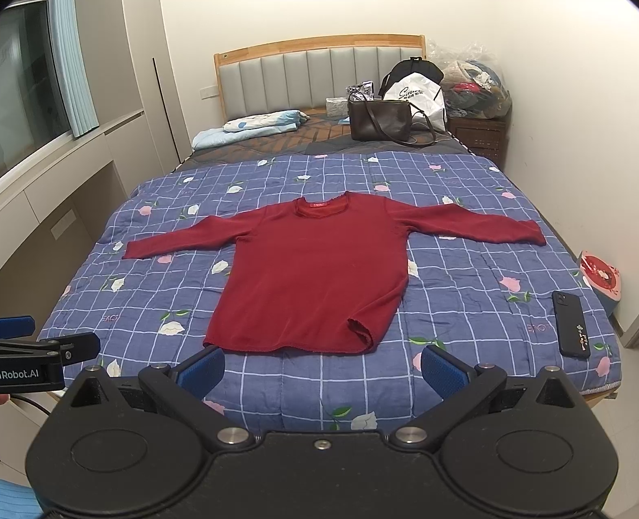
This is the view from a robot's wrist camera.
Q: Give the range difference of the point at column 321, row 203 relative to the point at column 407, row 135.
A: -18.1 inches
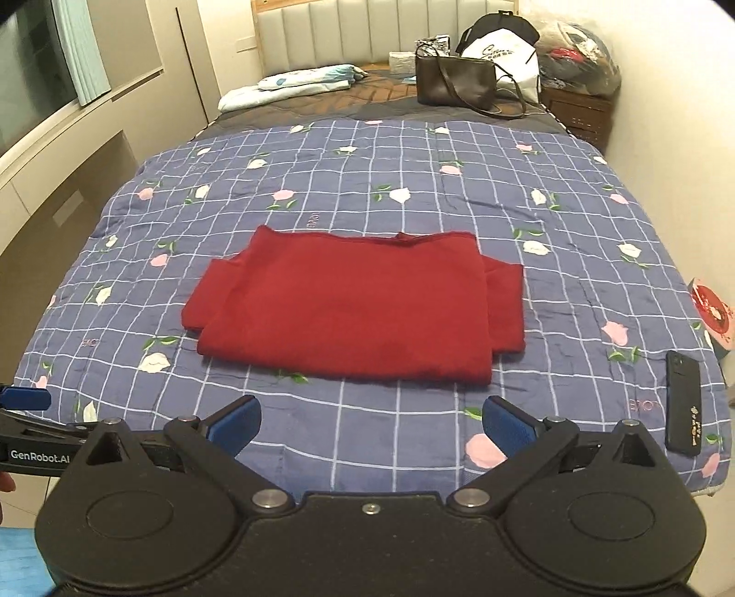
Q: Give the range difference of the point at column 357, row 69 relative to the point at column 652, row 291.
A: 33.1 inches
